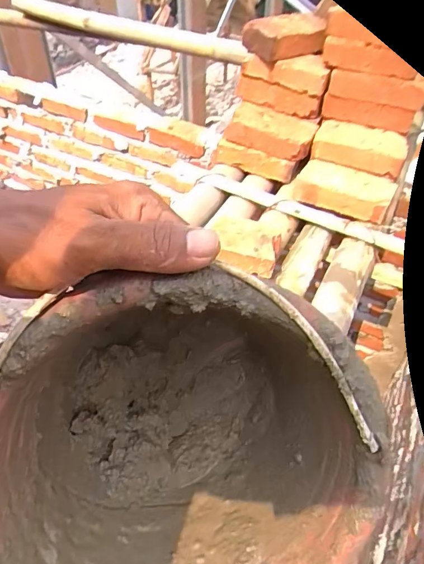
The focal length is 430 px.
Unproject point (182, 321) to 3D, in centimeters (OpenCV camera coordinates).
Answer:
(-2.6, 3.4, 37.6)

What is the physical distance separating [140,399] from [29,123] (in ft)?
3.85

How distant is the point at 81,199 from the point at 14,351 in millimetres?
85

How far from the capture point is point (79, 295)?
0.22 meters

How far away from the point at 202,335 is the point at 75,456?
0.14 meters

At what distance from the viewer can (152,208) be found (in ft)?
0.73

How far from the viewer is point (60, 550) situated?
11.31 inches

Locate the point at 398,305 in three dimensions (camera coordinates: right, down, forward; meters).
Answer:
(0.459, 0.057, 1.060)

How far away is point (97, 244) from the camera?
0.648 feet

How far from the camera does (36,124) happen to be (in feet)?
4.20

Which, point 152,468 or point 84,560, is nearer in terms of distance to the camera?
point 84,560

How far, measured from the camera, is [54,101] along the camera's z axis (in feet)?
3.92

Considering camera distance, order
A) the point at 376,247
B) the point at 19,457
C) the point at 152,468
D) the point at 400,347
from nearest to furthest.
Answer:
the point at 19,457 → the point at 152,468 → the point at 376,247 → the point at 400,347

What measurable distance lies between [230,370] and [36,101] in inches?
44.42

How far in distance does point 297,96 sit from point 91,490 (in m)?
0.72

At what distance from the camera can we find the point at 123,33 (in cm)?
134.5

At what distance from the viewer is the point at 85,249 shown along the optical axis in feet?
0.64

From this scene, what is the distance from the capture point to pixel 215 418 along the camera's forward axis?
0.40m

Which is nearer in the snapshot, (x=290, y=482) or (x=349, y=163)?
(x=290, y=482)

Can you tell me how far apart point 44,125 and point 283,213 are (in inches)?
34.51

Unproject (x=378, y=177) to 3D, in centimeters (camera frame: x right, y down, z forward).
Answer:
(28.8, -18.0, 74.4)

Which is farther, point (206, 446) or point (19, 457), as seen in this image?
point (206, 446)

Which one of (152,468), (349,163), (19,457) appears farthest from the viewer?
(349,163)
